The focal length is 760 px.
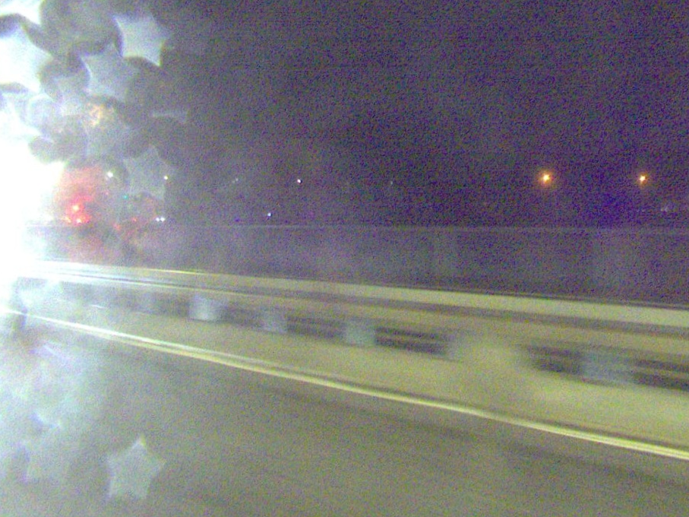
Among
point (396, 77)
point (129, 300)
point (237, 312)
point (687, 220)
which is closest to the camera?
point (396, 77)

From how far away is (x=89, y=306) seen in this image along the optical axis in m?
11.6

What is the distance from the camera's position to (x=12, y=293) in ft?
46.1

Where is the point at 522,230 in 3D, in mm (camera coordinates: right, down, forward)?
(2202, -341, 9365)

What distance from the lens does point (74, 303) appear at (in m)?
12.2

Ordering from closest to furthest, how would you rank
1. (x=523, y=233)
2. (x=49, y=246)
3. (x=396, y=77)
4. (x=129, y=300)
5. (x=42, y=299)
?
(x=396, y=77)
(x=523, y=233)
(x=129, y=300)
(x=42, y=299)
(x=49, y=246)

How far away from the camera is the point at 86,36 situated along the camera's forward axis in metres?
2.53

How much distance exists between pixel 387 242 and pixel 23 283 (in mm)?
8526

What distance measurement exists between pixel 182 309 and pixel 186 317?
70cm

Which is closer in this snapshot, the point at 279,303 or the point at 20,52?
the point at 20,52

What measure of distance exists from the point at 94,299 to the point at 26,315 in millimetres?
1262

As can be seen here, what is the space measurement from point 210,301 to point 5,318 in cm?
392

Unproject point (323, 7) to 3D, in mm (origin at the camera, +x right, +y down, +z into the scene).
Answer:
(-61, -698, 2122)

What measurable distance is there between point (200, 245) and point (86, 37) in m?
12.2

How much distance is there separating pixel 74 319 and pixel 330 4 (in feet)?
30.8

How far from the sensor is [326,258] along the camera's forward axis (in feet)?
39.0

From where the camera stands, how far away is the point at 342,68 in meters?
2.36

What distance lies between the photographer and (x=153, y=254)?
1596cm

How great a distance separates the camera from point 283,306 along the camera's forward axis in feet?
26.6

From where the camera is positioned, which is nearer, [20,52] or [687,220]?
[20,52]

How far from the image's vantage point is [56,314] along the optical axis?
1105 centimetres

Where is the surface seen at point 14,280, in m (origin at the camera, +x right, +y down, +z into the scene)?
(-6.20, 0.38, 14.48)

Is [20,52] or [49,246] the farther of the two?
[49,246]
